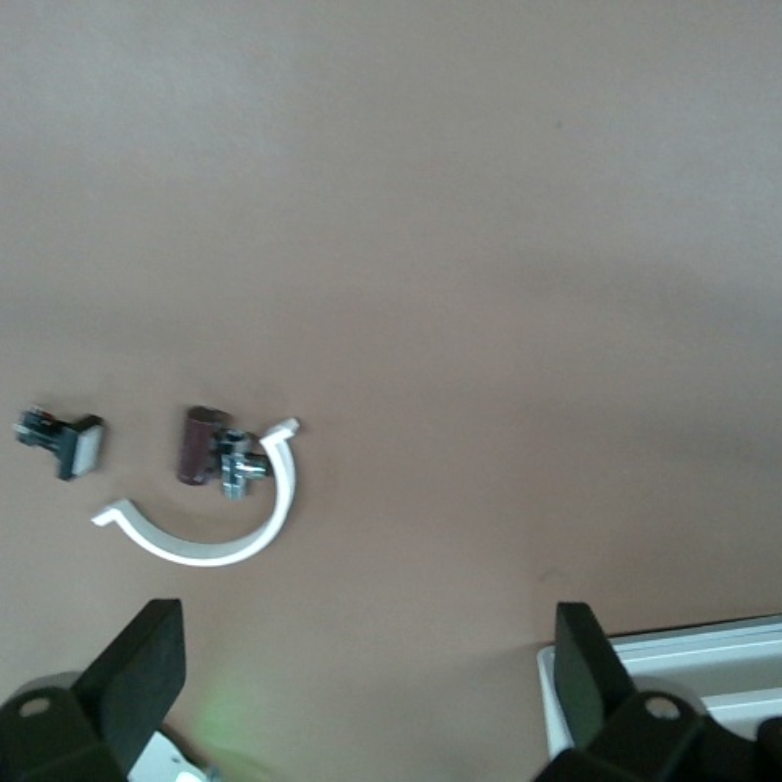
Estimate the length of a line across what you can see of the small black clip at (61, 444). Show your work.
Physical size ~ 6.7 cm
Edge pixels: (16, 439), (100, 450)
Size in the image = sqrt((100 - 16)**2 + (450 - 439)**2) = 85 px
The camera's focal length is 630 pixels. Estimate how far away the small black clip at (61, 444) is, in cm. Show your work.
Depth = focal length * physical size / size in the image = 630 * 6.7 / 85 = 49.7 cm
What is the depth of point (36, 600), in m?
0.597
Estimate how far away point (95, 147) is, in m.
0.460
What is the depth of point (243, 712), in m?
0.642
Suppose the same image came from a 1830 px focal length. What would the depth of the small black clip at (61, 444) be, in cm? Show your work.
Depth = focal length * physical size / size in the image = 1830 * 6.7 / 85 = 144.2 cm
